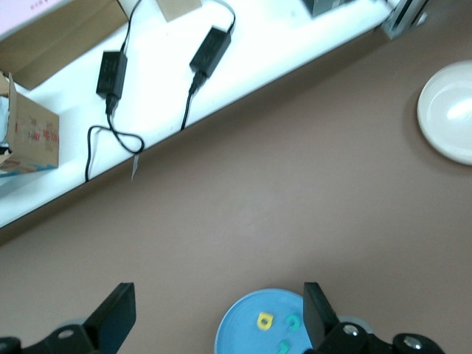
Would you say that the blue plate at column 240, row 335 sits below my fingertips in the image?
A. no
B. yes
B
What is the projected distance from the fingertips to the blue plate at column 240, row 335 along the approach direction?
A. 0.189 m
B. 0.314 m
B
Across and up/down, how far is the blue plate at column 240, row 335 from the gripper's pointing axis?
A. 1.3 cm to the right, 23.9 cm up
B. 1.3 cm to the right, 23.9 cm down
B
